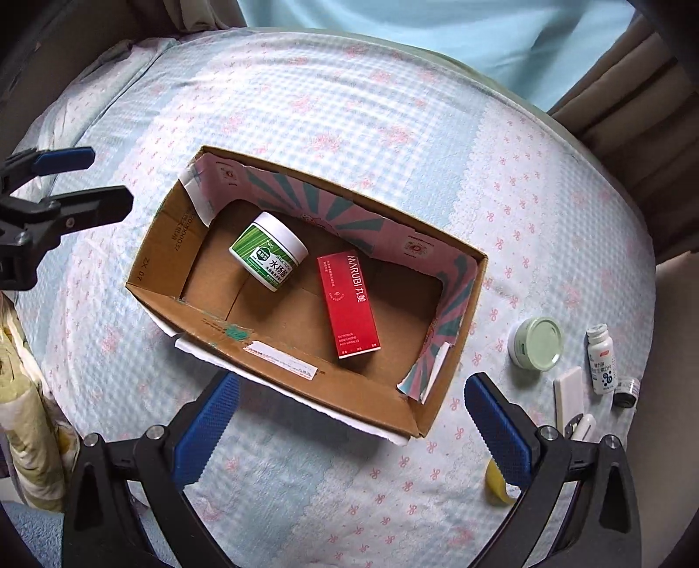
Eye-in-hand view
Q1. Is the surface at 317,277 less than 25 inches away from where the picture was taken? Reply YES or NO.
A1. YES

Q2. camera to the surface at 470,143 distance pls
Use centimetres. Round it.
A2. about 31 centimetres

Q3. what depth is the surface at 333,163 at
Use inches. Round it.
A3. about 12 inches

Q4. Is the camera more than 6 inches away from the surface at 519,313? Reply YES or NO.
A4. YES

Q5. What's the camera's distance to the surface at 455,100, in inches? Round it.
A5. about 13 inches

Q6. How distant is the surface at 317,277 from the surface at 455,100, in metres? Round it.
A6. about 0.36 metres

